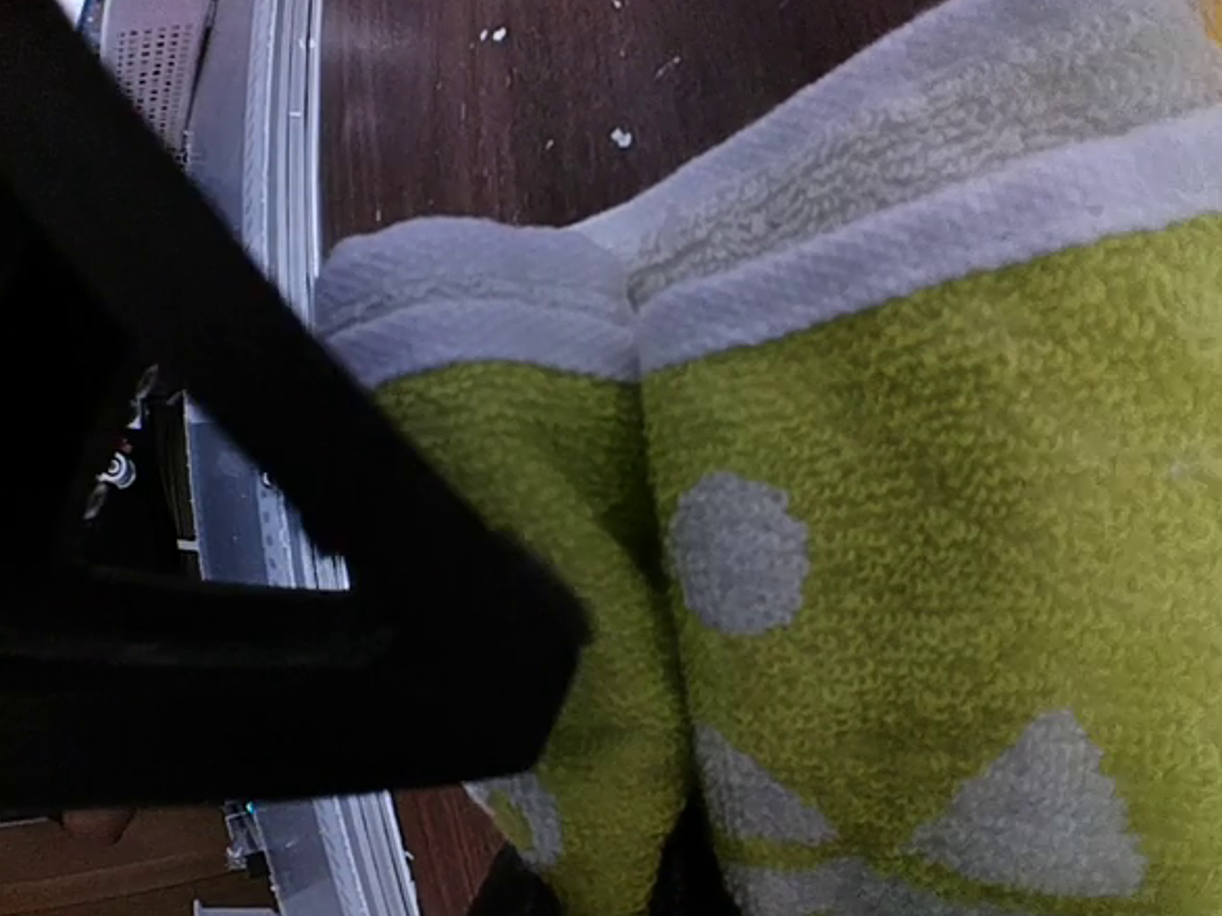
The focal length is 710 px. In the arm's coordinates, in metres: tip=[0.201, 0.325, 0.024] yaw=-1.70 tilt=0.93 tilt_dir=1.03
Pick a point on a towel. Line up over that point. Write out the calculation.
Towel: pixel (867, 417)
Where the gripper would land: (604, 838)
Error right in the picture ~ 0.040 m
Error up in the picture ~ 0.061 m
Picture right, in the arm's axes = (cos(yaw), sin(yaw)) = (cos(-1.70), sin(-1.70)) = (-0.129, -0.992)
Picture up, in the arm's axes = (-sin(yaw), cos(yaw)) = (0.992, -0.129)
Move = error right * picture right + error up * picture up = 0.040 * (-0.129, -0.992) + 0.061 * (0.992, -0.129) = (0.055, -0.048) m
New position = tip + move = (0.201, 0.325) + (0.055, -0.048) = (0.256, 0.277) m
Length of the move = sqrt(0.055**2 + (-0.048)**2) = 0.073 m
Lined up before moving (within 0.02 m)? 0.073 >= 0.02, so no
